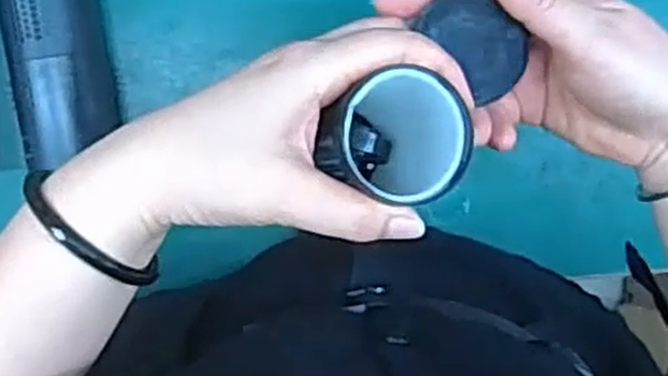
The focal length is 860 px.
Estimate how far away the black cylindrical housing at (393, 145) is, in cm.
35.3
